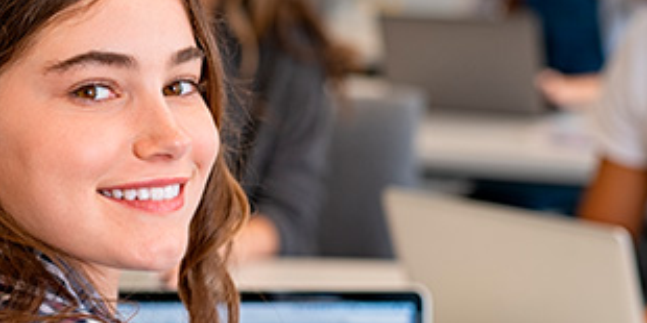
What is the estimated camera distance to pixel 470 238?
69.6 inches

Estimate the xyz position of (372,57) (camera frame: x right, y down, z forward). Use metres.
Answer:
(0.15, -0.31, 4.53)

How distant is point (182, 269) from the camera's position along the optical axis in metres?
1.31

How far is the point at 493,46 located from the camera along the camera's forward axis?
11.5ft

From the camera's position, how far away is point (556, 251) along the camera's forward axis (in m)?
1.68

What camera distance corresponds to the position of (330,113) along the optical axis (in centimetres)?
260

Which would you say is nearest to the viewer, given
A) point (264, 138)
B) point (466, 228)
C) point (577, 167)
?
point (466, 228)

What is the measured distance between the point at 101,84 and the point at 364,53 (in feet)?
11.5

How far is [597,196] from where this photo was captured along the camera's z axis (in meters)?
2.38

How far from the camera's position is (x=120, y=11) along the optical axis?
107 centimetres

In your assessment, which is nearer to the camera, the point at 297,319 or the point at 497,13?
the point at 297,319

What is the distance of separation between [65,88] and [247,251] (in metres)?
1.25

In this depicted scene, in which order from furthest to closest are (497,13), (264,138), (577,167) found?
(497,13)
(577,167)
(264,138)

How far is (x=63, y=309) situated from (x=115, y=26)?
0.20 metres

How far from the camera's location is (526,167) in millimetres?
3195

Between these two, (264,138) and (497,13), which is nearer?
(264,138)

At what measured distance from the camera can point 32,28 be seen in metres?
1.05

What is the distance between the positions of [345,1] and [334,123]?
296 cm

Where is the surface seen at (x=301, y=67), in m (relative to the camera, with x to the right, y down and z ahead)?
(-0.04, -0.16, 2.55)

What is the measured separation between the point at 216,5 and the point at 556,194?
4.28 ft

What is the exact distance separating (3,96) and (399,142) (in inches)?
69.7

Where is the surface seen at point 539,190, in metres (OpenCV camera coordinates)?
(0.50, 0.07, 3.54)

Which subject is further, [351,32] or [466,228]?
[351,32]
